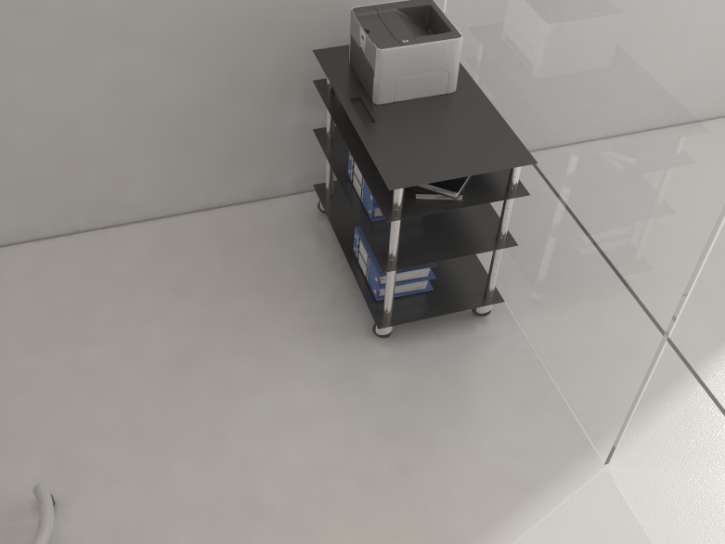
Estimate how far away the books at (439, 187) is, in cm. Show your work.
Opposite edges: (415, 192), (468, 181)
True size ≈ 20.3 cm
Size in pixels = sqrt((468 - 415)^2 + (192 - 181)^2) = 54 px
Focal length ≈ 820 px
Depth = focal length * true size / size in pixels = 820 * 20.3 / 54 = 308.3 cm
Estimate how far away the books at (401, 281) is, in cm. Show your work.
Opposite edges: (354, 246), (434, 279)
True size ≈ 37.8 cm
Size in pixels = sqrt((434 - 354)^2 + (279 - 246)^2) = 87 px
Depth = focal length * true size / size in pixels = 820 * 37.8 / 87 = 356.3 cm
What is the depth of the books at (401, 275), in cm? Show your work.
Opposite edges: (353, 239), (434, 278)
True size ≈ 38.6 cm
Size in pixels = sqrt((434 - 353)^2 + (278 - 239)^2) = 90 px
Depth = focal length * true size / size in pixels = 820 * 38.6 / 90 = 351.7 cm
